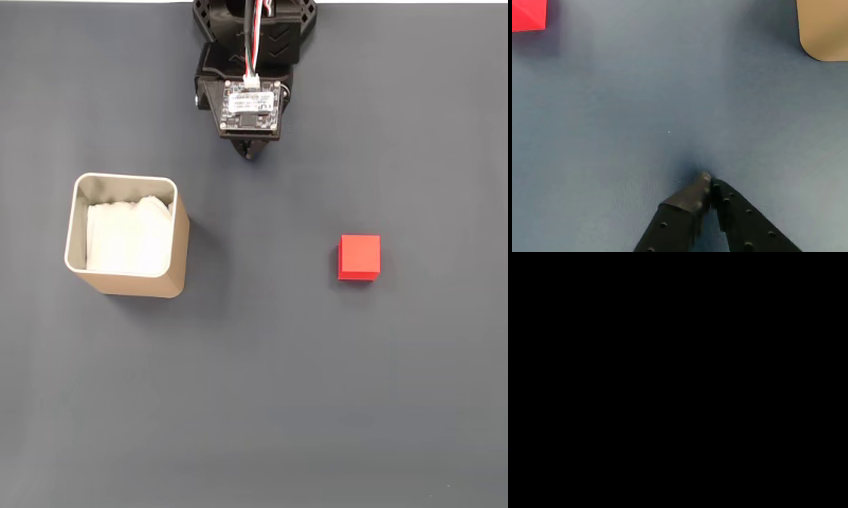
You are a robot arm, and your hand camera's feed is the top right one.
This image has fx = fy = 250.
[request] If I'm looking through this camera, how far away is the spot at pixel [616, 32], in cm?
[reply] around 14.8 centimeters
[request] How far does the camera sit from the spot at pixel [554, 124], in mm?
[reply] around 148 millimeters
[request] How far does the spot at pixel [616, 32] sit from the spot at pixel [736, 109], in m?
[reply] around 0.088 meters
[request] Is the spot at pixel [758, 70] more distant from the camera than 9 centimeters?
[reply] yep
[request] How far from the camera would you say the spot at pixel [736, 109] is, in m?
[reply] around 0.146 meters
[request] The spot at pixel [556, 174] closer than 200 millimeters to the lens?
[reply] yep
